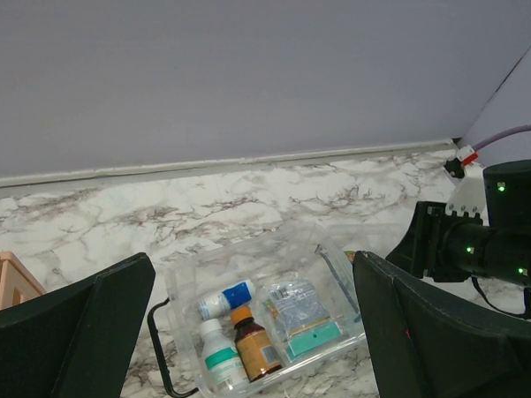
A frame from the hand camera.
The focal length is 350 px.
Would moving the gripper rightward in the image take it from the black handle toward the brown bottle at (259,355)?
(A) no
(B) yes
B
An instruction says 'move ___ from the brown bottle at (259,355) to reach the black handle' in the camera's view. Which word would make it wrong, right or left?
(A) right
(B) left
A
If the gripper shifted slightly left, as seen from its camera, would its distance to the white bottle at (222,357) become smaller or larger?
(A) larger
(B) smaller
B
